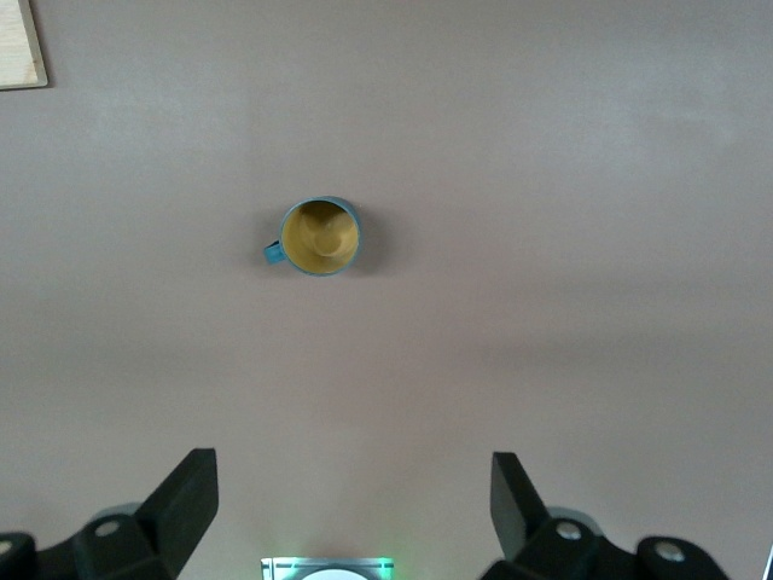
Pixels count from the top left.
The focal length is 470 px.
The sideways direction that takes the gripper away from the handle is right.
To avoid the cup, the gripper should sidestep right.
